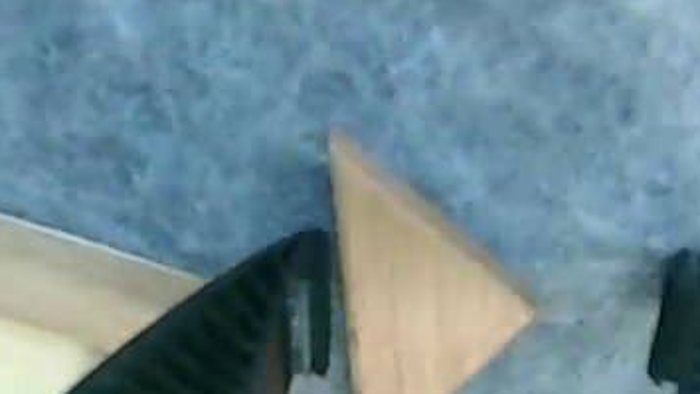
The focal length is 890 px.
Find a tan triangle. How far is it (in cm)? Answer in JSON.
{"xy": [434, 307], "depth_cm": 11.3}
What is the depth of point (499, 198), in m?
0.117
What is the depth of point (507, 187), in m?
0.117
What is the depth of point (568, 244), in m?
0.119
